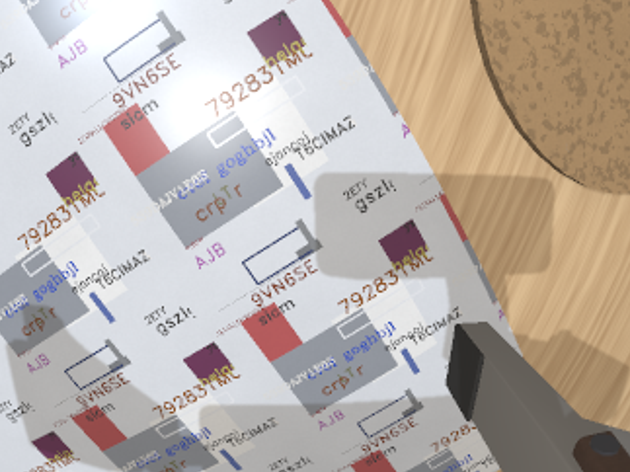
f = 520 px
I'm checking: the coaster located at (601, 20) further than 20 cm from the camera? No.
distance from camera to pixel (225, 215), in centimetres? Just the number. 12.2
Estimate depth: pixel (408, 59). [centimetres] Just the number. 11.9
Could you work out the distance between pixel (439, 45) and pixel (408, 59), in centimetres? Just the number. 0.9
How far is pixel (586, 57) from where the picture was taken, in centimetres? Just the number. 12.0
